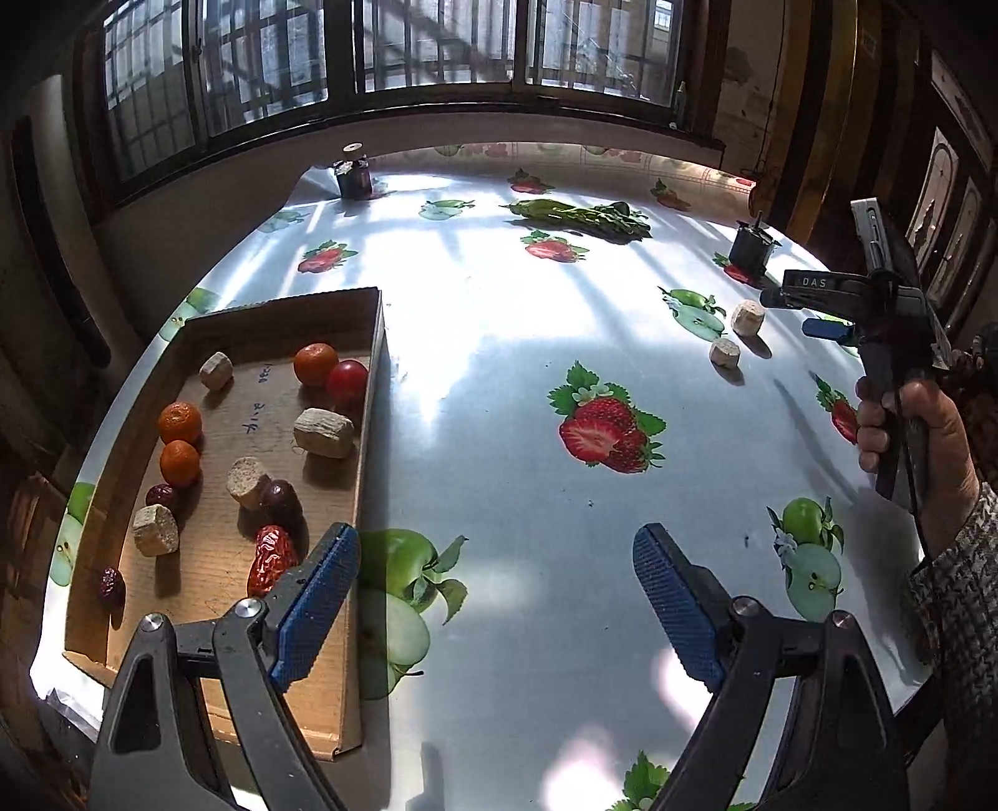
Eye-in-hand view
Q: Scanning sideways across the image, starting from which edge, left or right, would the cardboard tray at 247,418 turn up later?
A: right
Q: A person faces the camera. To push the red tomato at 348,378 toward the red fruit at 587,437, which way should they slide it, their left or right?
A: left
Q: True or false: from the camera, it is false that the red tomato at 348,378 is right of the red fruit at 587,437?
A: true
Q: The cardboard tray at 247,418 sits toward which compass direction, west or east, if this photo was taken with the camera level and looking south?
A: east
